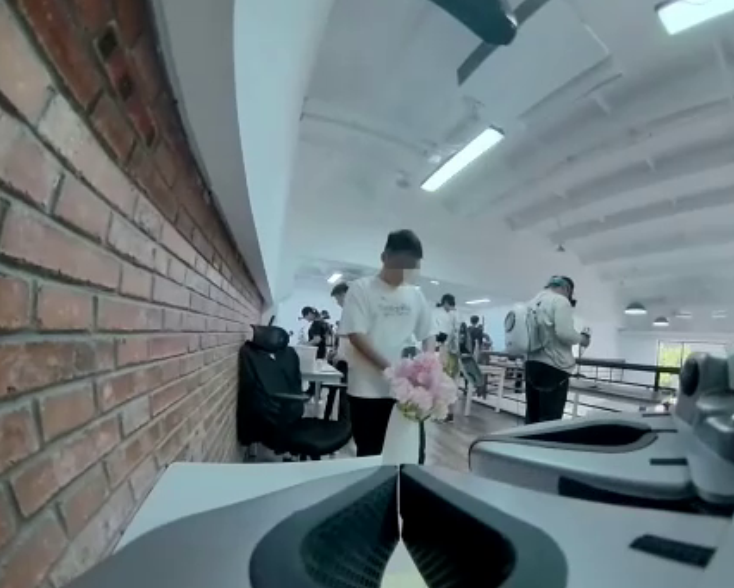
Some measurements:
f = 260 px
Distance from camera to the point at 254,226: does it exceed 200 centimeters?
Answer: No.
The table at 324,371 nearer to the lens than the point at 181,283?
Answer: No.
How far from the camera would you say the point at 381,309 is?
Answer: Somewhere near 121.7 centimeters.
Estimate the camera's range to the point at 250,345.
Answer: 155.3 centimeters.
